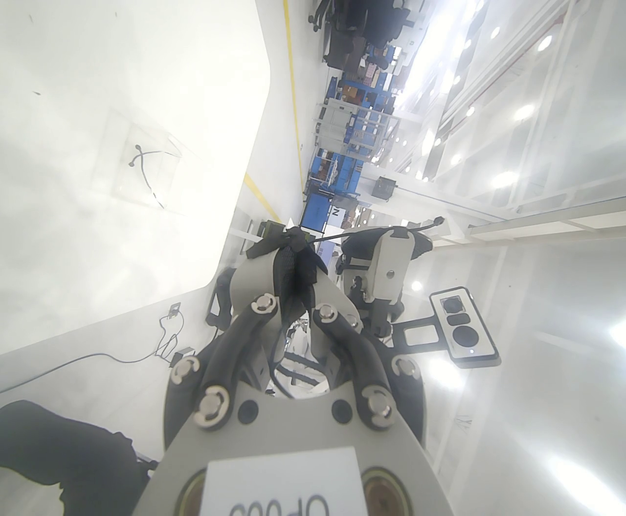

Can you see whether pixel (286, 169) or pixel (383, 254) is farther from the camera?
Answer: Pixel (286, 169)
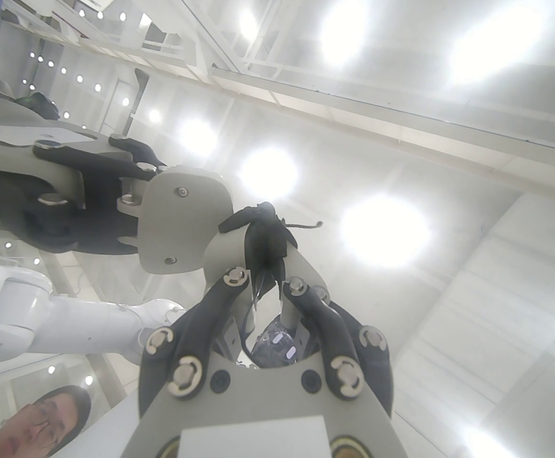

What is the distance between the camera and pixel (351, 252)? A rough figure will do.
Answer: 5.4 meters
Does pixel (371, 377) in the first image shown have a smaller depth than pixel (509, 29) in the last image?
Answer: Yes
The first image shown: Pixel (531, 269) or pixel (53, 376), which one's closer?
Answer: Pixel (53, 376)
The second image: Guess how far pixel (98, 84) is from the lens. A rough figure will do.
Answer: 6.4 meters
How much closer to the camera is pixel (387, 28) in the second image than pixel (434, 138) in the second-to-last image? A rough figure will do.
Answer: 1.5 meters
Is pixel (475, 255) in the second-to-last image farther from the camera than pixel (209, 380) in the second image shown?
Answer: Yes
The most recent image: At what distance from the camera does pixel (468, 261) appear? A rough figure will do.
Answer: 4.6 meters
